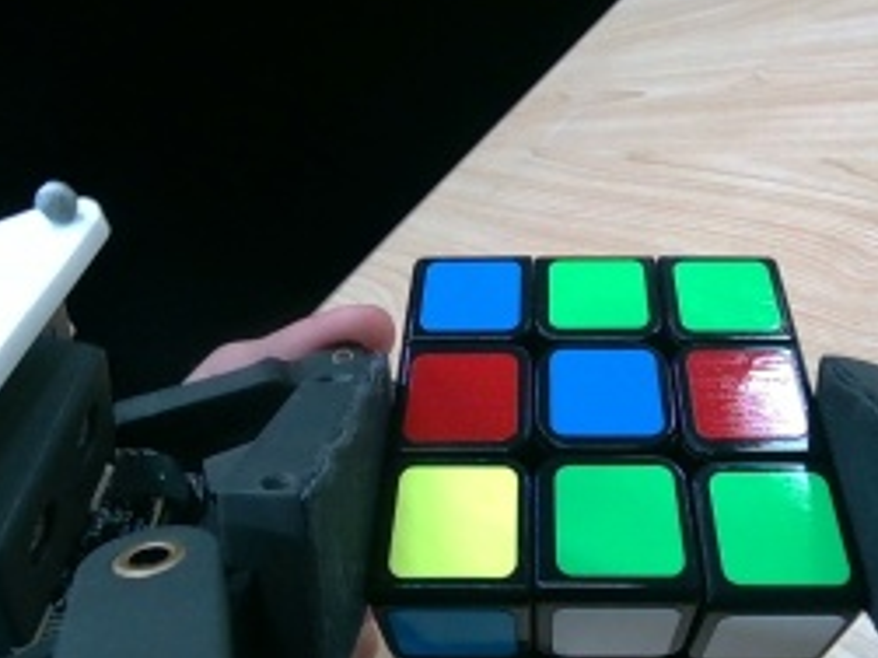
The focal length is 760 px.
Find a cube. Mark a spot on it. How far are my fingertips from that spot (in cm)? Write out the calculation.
Where the fingertips would meet: at (599, 408), depth ≈ 11.2 cm
Cube: at (606, 418), depth ≈ 9.6 cm
Ahead = object depth - fingertip depth = 9.6 - 11.2 = -1.6 cm
Right of the fingertips ≈ 0.0 cm
Down from the fingertips ≈ 0.0 cm
Distance = sqrt(ahead^2 + right^2 + down^2) = sqrt((-1.6)^2 + 0.0^2 + 0.0^2) = 1.6 cm
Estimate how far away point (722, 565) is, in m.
0.085
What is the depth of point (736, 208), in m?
0.321
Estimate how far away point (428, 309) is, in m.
0.116
